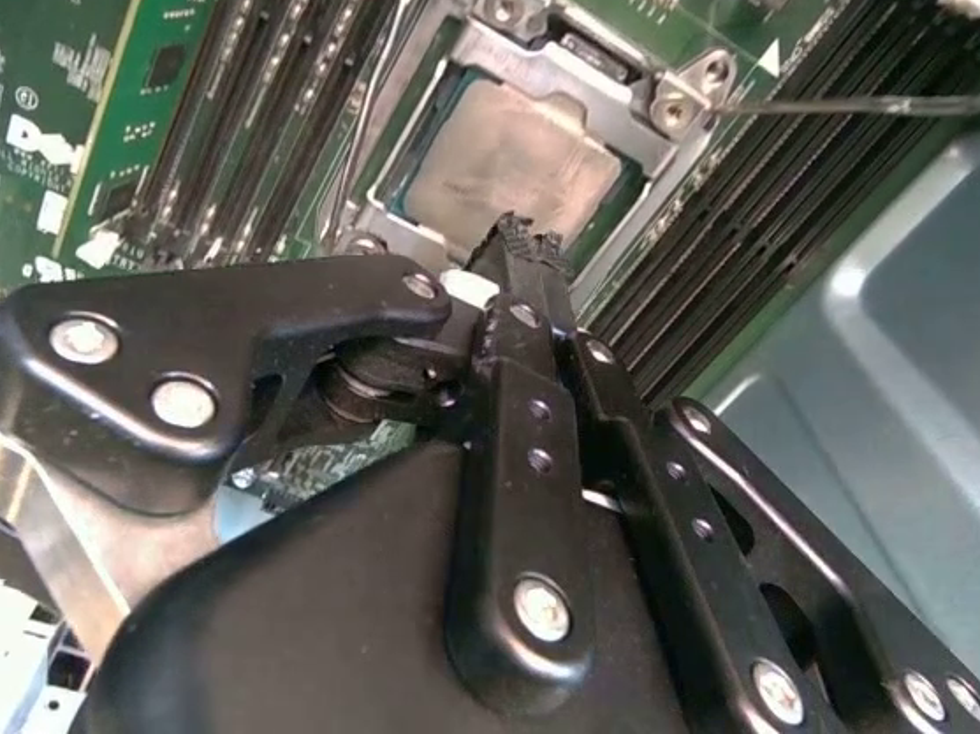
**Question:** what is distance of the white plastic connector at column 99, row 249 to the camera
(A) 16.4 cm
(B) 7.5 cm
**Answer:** (A) 16.4 cm

